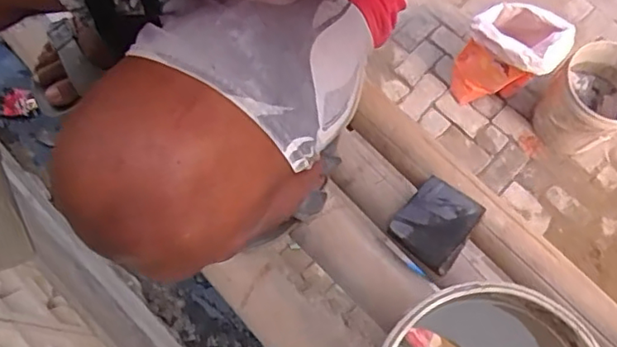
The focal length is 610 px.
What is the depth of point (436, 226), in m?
0.658
